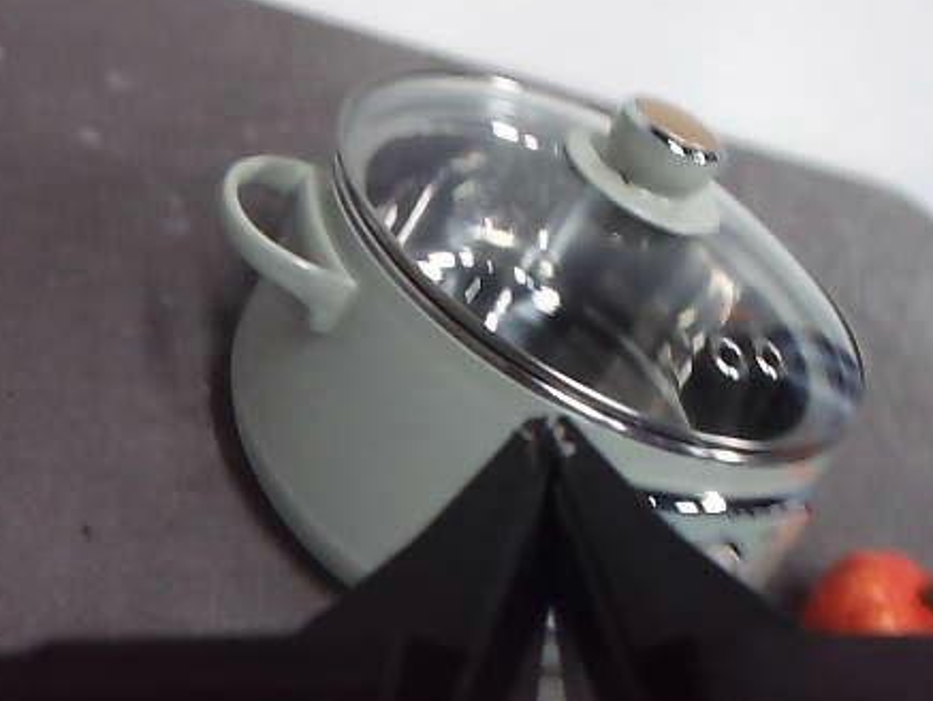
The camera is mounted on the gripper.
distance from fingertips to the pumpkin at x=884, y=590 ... 37 centimetres
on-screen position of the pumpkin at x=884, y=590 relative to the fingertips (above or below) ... below
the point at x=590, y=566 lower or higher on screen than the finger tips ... lower
